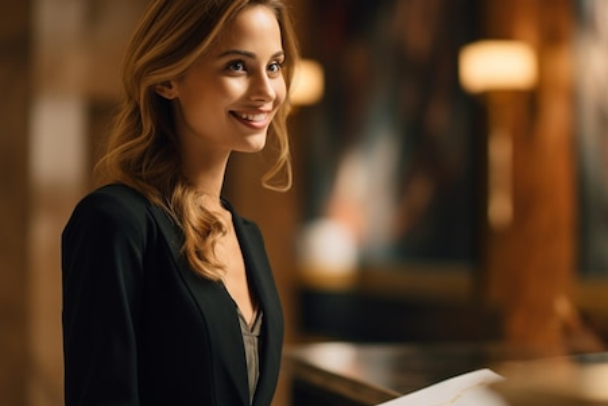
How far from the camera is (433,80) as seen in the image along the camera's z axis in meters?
18.2

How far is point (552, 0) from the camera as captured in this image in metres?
15.6

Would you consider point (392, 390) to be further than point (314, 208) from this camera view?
No

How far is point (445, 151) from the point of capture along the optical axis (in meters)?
17.7

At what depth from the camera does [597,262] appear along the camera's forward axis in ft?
45.7

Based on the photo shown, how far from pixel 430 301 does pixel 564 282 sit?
8.94ft

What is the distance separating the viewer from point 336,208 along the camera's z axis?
2261 cm

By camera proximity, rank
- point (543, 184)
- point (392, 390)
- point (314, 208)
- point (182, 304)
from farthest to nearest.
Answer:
point (314, 208) → point (543, 184) → point (392, 390) → point (182, 304)

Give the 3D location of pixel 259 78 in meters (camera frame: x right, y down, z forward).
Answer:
(-0.09, -0.26, 4.74)

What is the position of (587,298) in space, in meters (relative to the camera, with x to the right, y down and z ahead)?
(1.74, 0.59, 14.02)

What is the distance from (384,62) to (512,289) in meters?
4.34

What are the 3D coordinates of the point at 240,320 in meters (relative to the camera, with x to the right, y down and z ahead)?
(-0.13, 0.24, 4.72)

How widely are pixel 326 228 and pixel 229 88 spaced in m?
18.3

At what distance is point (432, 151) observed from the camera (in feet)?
59.6

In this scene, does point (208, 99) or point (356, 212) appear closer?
point (208, 99)

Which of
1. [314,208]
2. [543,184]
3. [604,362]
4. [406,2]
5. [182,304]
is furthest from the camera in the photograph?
[314,208]

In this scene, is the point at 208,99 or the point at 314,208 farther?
the point at 314,208

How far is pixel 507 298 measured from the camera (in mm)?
16423

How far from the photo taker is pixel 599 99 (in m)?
14.0

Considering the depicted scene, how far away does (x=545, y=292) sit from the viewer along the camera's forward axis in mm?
15883

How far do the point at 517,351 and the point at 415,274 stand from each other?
30.2ft

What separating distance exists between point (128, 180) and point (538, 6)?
11451 mm

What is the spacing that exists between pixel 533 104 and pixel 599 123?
203cm
